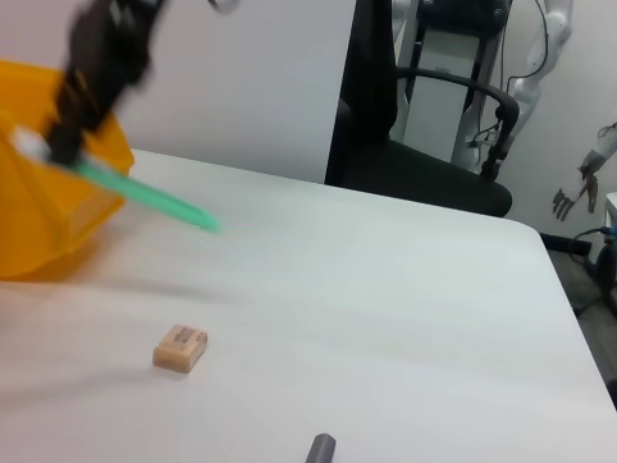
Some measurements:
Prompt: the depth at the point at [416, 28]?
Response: 95.6 inches.

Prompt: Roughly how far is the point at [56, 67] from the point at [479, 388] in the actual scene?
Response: 23.2 inches.

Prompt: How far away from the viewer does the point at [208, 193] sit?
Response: 29.1 inches.

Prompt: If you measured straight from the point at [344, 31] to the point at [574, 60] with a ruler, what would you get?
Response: 78.4 inches.

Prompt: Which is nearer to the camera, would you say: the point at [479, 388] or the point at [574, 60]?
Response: The point at [479, 388].

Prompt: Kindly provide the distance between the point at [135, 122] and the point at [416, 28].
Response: 68.0 inches.

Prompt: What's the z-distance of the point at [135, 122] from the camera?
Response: 34.1 inches.

